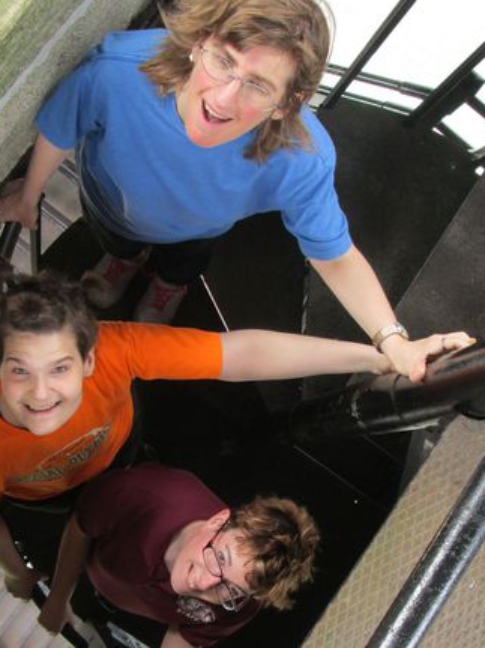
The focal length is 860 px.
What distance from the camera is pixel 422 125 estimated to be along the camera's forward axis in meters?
4.71

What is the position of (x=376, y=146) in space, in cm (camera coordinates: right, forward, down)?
(69, 460, -90)

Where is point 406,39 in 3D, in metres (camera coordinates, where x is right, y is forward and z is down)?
(1.68, 9.36, -2.89)

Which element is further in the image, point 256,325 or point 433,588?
point 256,325

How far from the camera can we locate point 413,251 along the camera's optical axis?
4.53 meters

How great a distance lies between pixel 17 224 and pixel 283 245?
1475 mm

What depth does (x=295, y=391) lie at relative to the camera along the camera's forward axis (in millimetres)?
3635

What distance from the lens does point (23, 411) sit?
2013 mm

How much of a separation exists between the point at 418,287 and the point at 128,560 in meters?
1.97

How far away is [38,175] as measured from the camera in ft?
7.57

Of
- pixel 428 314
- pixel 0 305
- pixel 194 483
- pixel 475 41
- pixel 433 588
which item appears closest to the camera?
pixel 433 588

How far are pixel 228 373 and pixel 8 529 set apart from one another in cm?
96

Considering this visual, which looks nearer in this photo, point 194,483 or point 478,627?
point 478,627

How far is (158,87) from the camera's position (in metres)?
2.04

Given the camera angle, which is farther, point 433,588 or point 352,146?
point 352,146

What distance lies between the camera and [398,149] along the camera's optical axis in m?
4.63

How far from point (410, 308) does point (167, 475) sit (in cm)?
169

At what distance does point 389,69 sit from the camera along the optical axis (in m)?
9.36

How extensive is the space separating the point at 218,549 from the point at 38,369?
637 mm

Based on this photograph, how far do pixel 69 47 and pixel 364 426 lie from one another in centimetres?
129

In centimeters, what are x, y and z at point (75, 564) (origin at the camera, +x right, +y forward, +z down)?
(-52, 261, 74)

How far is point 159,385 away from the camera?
3.81m

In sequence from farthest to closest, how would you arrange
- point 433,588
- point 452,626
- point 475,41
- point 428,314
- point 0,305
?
1. point 475,41
2. point 428,314
3. point 0,305
4. point 452,626
5. point 433,588
